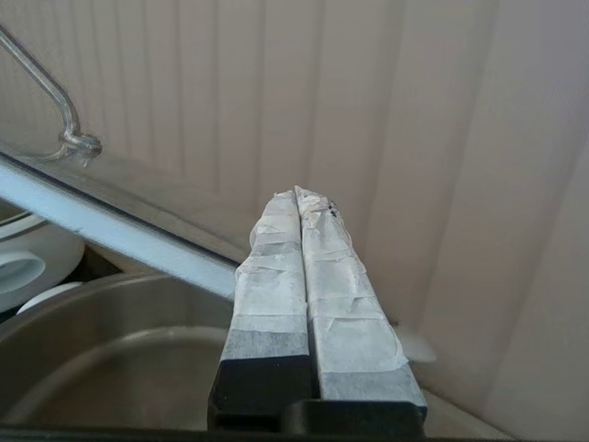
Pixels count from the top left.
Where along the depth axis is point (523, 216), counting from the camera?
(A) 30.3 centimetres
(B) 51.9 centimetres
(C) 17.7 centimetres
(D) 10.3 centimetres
(A) 30.3 centimetres

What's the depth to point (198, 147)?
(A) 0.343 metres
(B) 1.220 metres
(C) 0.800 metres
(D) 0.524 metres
(D) 0.524 metres

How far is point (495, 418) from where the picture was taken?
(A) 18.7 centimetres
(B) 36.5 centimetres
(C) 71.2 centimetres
(B) 36.5 centimetres

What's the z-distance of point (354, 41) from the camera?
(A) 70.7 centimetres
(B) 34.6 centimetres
(B) 34.6 centimetres

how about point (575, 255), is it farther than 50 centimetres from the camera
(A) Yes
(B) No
(B) No

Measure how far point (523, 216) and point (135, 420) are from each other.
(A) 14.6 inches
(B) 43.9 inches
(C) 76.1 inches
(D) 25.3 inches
(A) 14.6 inches

